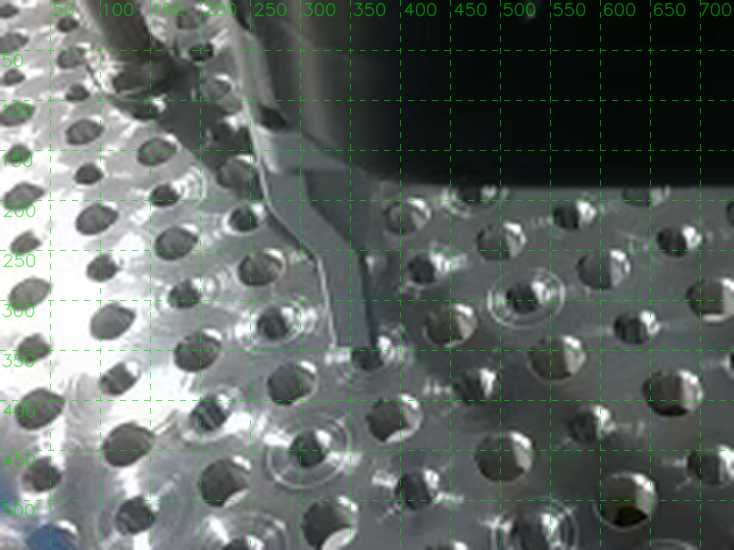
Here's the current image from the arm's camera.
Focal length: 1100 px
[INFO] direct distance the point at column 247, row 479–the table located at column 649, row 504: 6 centimetres
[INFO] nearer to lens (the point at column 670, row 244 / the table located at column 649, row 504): The table located at column 649, row 504
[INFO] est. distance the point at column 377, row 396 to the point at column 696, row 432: 5 centimetres
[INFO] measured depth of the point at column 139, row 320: 21 centimetres
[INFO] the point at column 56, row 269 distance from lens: 22 centimetres
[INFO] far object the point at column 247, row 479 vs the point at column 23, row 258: The point at column 23, row 258
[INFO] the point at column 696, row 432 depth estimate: 16 centimetres
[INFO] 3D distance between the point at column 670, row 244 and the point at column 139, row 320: 10 centimetres
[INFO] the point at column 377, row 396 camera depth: 18 centimetres
